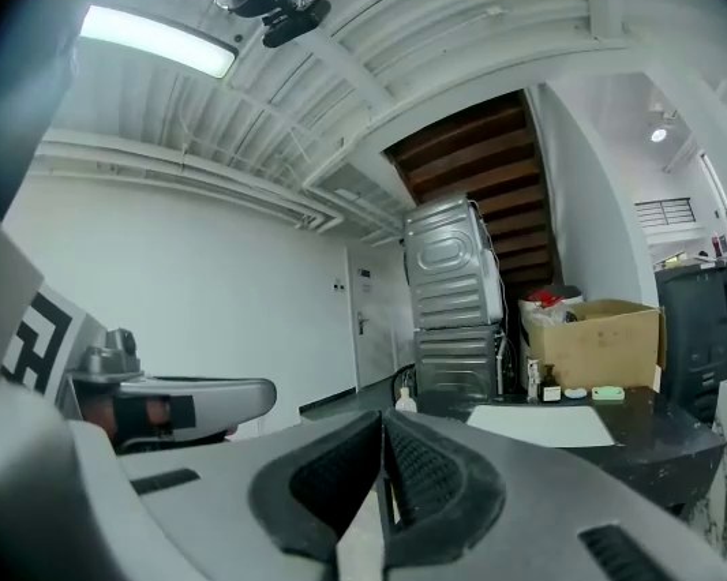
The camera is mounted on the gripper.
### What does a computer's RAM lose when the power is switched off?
Its stored data

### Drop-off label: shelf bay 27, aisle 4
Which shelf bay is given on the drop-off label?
The label gives shelf bay 27.

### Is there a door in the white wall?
Yes, there is a door in the white wall.

### Determine the distance from the bottle at (405, 398) to the point at (292, 265). No need to be exact. Spell it out.
Seven feet

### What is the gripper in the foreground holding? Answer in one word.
Nothing

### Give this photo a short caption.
Robot gripper facing a cluttered black table

